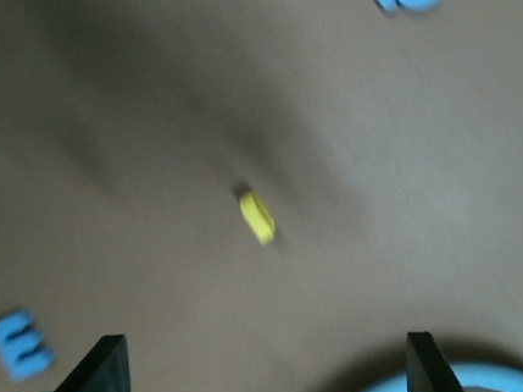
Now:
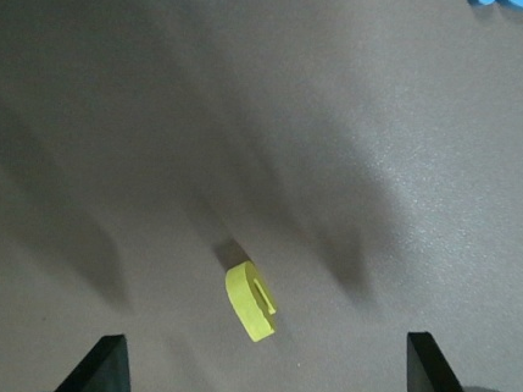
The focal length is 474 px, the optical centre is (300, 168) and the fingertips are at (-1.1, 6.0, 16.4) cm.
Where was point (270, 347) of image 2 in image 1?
[274, 251]
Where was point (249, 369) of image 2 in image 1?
[261, 270]
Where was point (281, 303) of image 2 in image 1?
[278, 217]
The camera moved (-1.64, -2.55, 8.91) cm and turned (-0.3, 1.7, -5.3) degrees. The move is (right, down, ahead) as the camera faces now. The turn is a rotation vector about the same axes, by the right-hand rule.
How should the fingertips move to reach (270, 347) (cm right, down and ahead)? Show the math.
In image 1: (274, 251)
Lens distortion: small
Corrected for the turn = (274, 251) rotated by (0.3, -1.7, 5.3) degrees = (252, 245)
Disparity in y = 245 - 347 = -102 px
Pixels from centre = 245 - 168 = 77 px
Depth = (focal length · move down - pixels from centre · move ahead) / disparity = (474 · (-2.55) - 77 · 8.91) / (-102) = (-1208.7 - 686.07) / (-102) = -1894.77 / (-102) = 18.6 cm
Right of the camera = (x - centre x) · depth / focal length = (270 - 300) · 18.6 / 474 = -1.2 cm
Down from the camera = (y - centre y) · depth / focal length = (347 - 168) · 18.6 / 474 = 7.0 cm
Offset = (right, down, depth) - fingertips = (-1.2, 7.0, 18.6) - (-1.1, 6.0, 16.4) = (-0.1, 1.0, 2.2) cm
Between the fingers? no
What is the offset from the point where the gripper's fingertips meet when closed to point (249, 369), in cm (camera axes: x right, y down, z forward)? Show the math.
In image 1: (261, 270)
Lens distortion: small
Corrected for the turn = (261, 270) rotated by (0.3, -1.7, 5.3) degrees = (238, 263)
Disparity in y = 263 - 369 = -106 px
Pixels from centre = 263 - 168 = 95 px
Depth = (focal length · move down - pixels from centre · move ahead) / disparity = (474 · (-2.55) - 95 · 8.91) / (-106) = (-1208.7 - 846.45) / (-106) = -2055.15 / (-106) = 19.4 cm
Right of the camera = (x - centre x) · depth / focal length = (249 - 300) · 19.4 / 474 = -2.1 cm
Down from the camera = (y - centre y) · depth / focal length = (369 - 168) · 19.4 / 474 = 8.2 cm
Offset = (right, down, depth) - fingertips = (-2.1, 8.2, 19.4) - (-1.1, 6.0, 16.4) = (-1.0, 2.2, 3.0) cm
Between the fingers? no
